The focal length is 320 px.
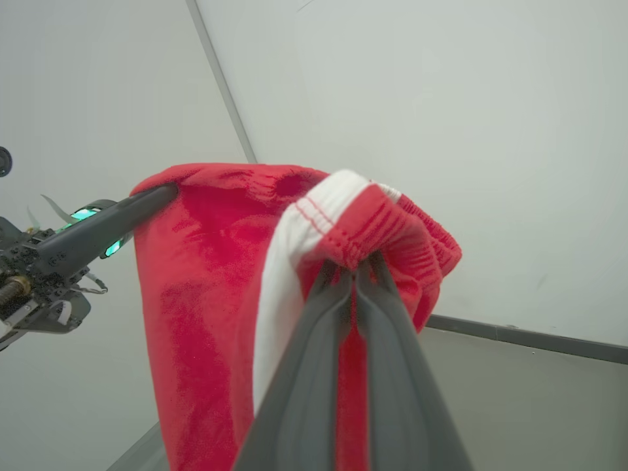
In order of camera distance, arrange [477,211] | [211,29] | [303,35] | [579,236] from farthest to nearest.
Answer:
[211,29] > [303,35] > [477,211] > [579,236]

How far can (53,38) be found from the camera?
663 millimetres

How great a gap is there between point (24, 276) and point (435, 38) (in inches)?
27.04

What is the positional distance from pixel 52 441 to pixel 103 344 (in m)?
0.214

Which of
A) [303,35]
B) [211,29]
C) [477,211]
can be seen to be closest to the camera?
[477,211]

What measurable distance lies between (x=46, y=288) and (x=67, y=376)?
0.635m

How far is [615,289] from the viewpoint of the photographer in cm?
54.4

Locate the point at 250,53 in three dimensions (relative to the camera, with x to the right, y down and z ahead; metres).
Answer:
(-0.169, -0.486, 0.920)

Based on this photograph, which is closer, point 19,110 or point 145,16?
point 19,110

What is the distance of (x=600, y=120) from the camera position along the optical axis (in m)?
0.481

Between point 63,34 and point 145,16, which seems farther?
point 145,16

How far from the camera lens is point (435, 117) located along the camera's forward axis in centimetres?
65.9

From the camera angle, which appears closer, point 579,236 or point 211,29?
point 579,236

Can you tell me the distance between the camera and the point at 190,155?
886 millimetres

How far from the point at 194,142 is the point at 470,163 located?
68.7 centimetres

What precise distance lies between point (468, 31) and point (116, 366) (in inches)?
38.55

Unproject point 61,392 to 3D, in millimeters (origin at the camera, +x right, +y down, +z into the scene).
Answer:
(-521, 324, 665)

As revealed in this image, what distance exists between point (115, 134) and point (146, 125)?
8.1 cm

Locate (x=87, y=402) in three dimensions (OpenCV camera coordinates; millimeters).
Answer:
(-491, 361, 697)

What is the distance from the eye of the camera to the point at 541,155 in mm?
553

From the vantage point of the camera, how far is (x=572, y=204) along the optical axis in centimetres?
54.6

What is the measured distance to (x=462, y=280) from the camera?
752 millimetres

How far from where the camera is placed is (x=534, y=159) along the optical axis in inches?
22.20
